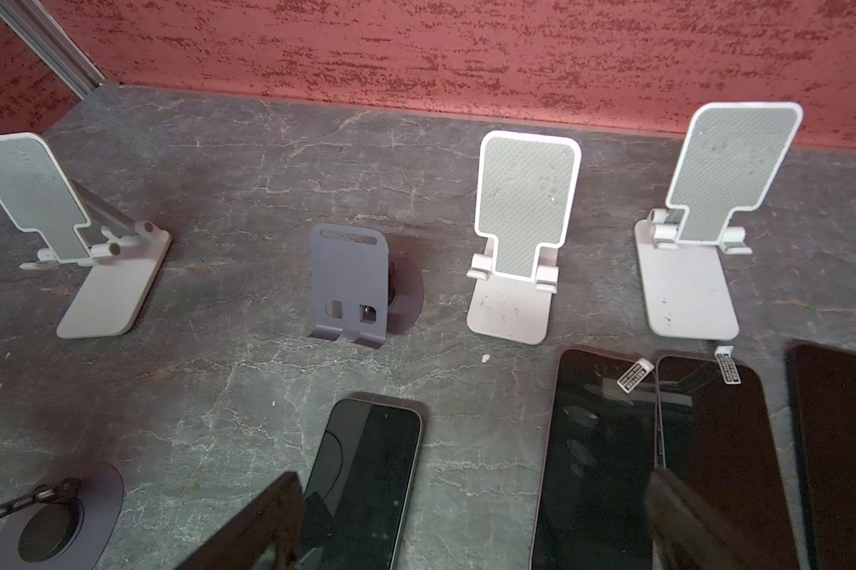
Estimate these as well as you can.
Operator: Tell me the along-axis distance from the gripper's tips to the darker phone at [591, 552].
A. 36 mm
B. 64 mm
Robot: B. 64 mm
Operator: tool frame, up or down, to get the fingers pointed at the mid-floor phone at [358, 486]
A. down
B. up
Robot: A. down
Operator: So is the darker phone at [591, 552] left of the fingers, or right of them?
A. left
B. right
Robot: B. right
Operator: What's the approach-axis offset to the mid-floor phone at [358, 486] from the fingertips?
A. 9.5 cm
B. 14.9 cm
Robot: A. 9.5 cm
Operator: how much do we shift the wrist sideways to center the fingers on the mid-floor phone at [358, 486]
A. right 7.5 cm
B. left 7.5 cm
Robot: B. left 7.5 cm
